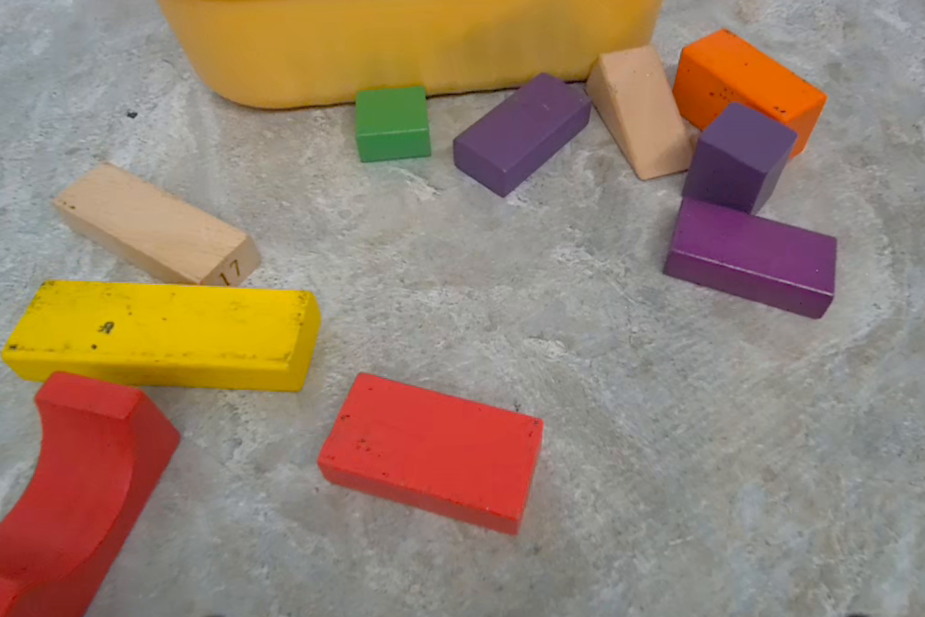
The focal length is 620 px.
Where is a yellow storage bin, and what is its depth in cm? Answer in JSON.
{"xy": [455, 24], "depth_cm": 25.8}
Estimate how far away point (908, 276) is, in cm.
24.2
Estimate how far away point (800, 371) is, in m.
0.215
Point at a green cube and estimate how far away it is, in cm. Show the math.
Position in the image: (388, 108)
Edge pixels: (388, 88), (395, 158)
Size in pixels = sqrt((395 - 388)^2 + (158 - 88)^2) = 70 px
Physical size ≈ 3.0 cm
Distance from the camera = focal length * physical size / size in pixels = 620 * 3.0 / 70 = 26.6 cm
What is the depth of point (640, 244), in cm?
24.7
